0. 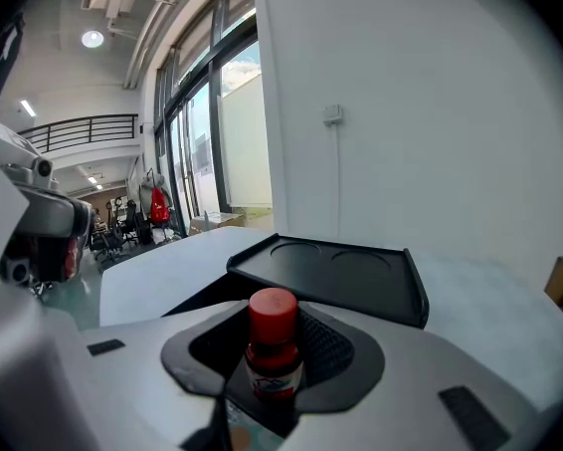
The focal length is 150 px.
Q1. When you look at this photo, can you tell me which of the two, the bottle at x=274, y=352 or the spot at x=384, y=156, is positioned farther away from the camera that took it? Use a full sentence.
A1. Ranking the bottle at x=274, y=352 and the spot at x=384, y=156 by depth, the farther comes out as the spot at x=384, y=156.

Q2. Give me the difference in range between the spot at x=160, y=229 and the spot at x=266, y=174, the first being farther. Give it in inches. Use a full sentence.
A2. Subtracting the depth of the spot at x=266, y=174 from that of the spot at x=160, y=229 gives 41.4 inches.

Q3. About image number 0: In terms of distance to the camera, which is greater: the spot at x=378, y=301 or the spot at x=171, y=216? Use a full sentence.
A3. Comparing the spot at x=171, y=216 and the spot at x=378, y=301, the more distant object is the spot at x=171, y=216.

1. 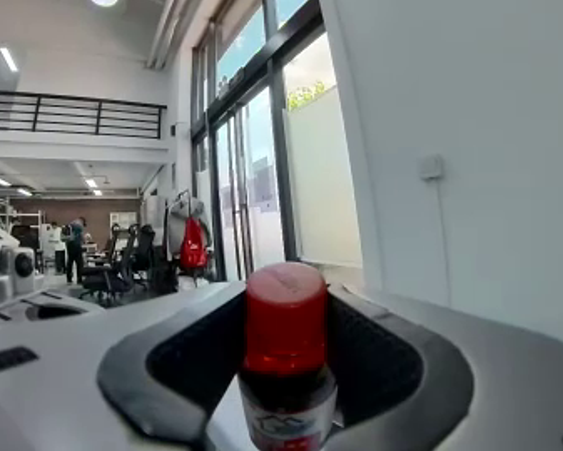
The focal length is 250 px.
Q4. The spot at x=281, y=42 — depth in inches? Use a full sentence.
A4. From where the picture was taken, the spot at x=281, y=42 is about 72.5 inches away.

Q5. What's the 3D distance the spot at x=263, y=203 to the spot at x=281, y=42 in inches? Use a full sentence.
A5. The vector from the spot at x=263, y=203 to the spot at x=281, y=42 has a length of 60.3 inches.

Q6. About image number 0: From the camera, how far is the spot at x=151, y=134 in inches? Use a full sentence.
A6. The image puts the spot at x=151, y=134 at a depth of 103.4 inches.

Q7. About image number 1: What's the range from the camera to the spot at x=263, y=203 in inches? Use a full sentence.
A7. The spot at x=263, y=203 appears at a camera distance of 98.1 inches.

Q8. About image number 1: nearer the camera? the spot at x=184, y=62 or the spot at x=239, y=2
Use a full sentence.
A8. Comparing the spot at x=184, y=62 with the spot at x=239, y=2, the nearer to the camera is the spot at x=239, y=2.

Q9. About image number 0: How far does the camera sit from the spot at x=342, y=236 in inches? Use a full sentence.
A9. Measured from the camera, the spot at x=342, y=236 is 28.1 inches away.

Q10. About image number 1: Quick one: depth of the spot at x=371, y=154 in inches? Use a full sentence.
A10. The estimated depth of the spot at x=371, y=154 from the camera is 41.2 inches.

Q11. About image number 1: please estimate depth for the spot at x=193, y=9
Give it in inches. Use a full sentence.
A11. The camera sees the spot at x=193, y=9 at a depth of 130.3 inches.

